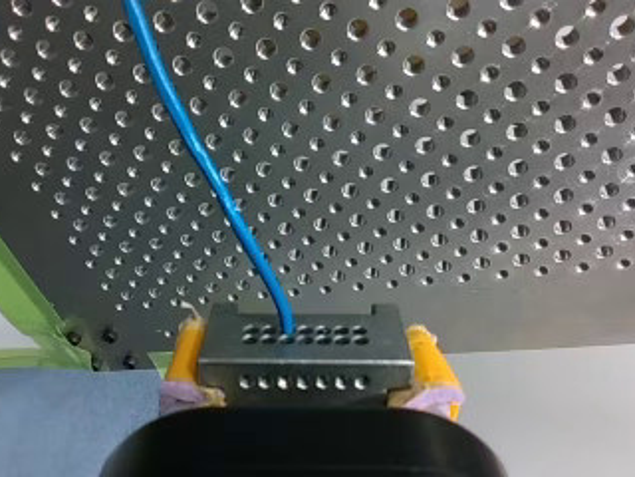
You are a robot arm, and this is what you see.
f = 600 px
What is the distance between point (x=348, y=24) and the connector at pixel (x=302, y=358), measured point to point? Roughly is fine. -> 7 inches.
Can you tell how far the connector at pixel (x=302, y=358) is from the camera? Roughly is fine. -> 4 inches.
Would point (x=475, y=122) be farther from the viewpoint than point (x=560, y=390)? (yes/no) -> No.
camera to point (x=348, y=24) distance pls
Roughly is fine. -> 10 inches.
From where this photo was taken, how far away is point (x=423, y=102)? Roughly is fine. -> 11 inches.
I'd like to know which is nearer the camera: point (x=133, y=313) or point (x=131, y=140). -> Point (x=131, y=140).
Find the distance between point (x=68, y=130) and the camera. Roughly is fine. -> 12 inches.
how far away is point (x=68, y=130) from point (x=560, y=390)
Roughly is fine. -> 21 inches.
